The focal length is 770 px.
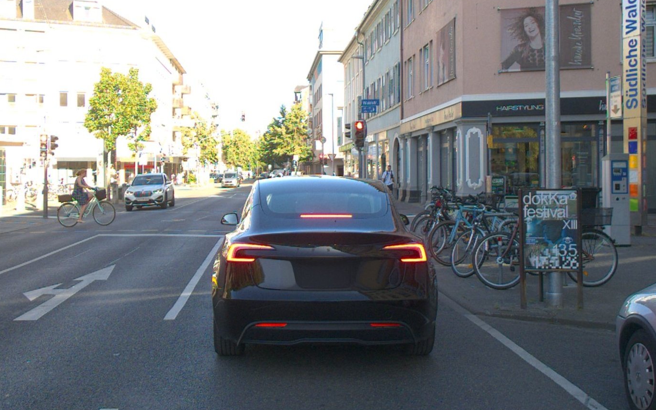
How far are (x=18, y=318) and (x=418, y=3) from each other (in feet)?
99.0

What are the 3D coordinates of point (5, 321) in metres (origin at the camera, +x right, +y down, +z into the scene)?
(-3.33, 1.15, 7.95)

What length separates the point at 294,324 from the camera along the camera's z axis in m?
5.72

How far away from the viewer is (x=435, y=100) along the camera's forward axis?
3204 cm

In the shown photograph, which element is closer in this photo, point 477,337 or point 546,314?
point 477,337

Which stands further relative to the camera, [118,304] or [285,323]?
[118,304]

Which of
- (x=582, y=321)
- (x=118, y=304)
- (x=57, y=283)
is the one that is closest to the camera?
(x=582, y=321)

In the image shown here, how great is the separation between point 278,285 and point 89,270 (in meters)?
7.41

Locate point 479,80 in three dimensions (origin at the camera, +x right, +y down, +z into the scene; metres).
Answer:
(5.33, -4.19, 27.34)

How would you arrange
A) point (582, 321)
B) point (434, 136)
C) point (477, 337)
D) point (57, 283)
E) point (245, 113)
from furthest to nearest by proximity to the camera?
point (245, 113)
point (434, 136)
point (57, 283)
point (582, 321)
point (477, 337)

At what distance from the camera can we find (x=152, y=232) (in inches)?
771

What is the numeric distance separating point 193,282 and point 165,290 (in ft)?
2.57

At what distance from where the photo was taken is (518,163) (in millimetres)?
33083

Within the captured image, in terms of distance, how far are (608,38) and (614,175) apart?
12857mm

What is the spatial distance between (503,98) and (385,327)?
22.5 m

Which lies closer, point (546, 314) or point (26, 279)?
point (546, 314)

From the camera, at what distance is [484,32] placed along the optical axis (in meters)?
27.2

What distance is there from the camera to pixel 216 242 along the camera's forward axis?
16.8 meters

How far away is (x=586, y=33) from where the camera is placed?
26266 mm

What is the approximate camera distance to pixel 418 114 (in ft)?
116

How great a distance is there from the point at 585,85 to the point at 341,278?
74.8 feet

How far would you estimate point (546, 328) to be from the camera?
7756 millimetres

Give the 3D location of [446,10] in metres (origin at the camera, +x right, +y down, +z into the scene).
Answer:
(4.58, -7.18, 30.01)
